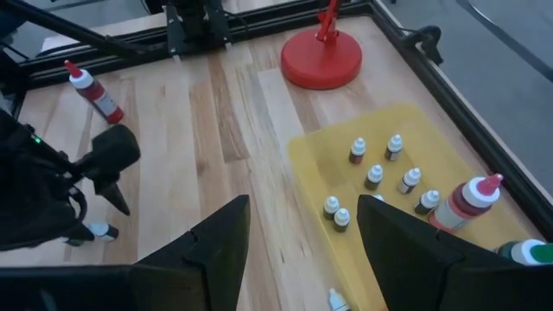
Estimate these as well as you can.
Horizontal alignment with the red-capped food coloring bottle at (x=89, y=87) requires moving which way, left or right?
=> left
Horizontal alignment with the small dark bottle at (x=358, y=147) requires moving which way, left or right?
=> right
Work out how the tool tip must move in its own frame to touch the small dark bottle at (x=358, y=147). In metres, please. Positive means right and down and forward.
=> 0.099, 0.066, 0.269
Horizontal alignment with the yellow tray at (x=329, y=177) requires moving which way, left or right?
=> right
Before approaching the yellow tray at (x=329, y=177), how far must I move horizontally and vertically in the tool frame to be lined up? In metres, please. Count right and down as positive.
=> 0.063, 0.111
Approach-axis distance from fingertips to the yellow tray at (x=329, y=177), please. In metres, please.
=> 0.268
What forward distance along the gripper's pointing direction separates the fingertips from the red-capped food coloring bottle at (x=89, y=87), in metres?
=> 0.337
